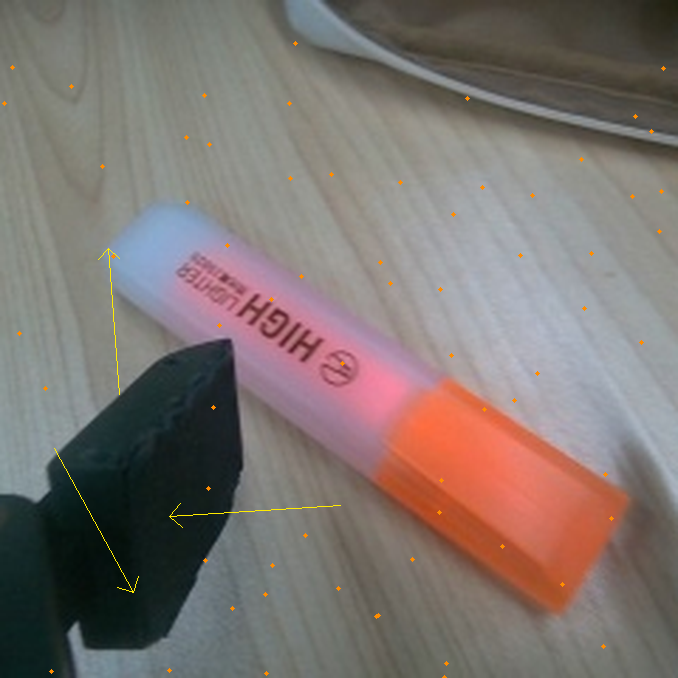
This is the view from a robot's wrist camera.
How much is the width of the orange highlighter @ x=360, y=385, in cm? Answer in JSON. {"estimate_cm": 2.4}
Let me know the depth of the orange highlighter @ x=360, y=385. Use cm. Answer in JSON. {"estimate_cm": 11.7}
